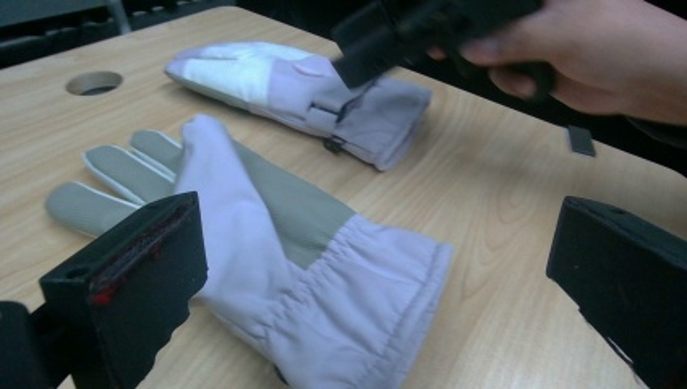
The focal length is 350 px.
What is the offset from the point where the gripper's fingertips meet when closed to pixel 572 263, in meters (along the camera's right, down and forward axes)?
(0.045, 0.009, -0.031)

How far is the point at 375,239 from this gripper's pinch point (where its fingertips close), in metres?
0.088

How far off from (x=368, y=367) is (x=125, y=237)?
112mm

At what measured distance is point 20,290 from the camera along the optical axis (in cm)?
19.4

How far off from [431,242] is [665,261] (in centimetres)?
13.7

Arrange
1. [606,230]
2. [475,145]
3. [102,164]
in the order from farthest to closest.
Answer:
[475,145] > [102,164] > [606,230]

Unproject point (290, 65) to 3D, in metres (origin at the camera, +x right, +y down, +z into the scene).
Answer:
(-0.048, -0.117, 0.318)

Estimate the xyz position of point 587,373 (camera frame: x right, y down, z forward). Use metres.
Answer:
(0.130, 0.095, 0.186)

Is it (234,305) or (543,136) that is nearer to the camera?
(234,305)

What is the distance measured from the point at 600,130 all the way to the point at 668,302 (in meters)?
0.369

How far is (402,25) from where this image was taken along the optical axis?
19.5 centimetres

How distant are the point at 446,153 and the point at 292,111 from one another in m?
0.138

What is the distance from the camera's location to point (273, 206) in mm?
210

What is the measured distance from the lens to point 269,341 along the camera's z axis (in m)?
0.156

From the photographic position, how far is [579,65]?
0.198 meters

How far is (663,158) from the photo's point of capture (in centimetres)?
34.1

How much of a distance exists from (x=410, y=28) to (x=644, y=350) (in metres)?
0.174

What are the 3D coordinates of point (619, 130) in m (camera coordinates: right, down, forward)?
(0.282, -0.066, 0.356)

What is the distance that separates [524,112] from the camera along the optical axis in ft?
1.254

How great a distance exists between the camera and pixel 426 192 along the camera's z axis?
27.4 cm

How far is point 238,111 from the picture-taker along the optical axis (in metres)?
0.332

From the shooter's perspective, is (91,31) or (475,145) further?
(91,31)

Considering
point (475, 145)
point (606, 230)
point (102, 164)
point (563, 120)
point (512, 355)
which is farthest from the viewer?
point (563, 120)

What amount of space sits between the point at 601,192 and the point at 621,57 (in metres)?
0.139

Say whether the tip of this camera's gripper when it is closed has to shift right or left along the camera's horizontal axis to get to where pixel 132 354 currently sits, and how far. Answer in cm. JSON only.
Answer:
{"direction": "left", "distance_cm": 4.7}

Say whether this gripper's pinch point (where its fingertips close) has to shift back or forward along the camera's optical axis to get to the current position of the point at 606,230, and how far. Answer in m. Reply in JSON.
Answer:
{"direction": "back", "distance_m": 0.040}

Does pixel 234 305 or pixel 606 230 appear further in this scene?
pixel 234 305
